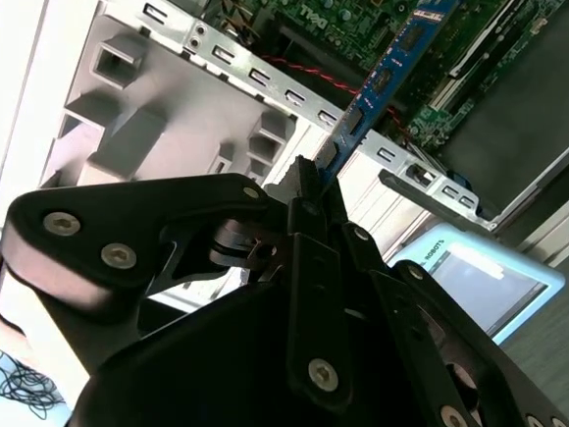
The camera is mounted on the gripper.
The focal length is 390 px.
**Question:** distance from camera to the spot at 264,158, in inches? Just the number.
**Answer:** 14.7

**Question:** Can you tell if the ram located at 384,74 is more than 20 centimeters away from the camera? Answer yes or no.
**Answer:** No

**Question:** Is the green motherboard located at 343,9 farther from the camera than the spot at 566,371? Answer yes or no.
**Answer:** No

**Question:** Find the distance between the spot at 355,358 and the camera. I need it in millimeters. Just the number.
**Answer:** 83

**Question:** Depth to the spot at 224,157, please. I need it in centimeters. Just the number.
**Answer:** 38.6

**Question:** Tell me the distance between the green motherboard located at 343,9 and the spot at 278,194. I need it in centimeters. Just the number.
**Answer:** 26.1

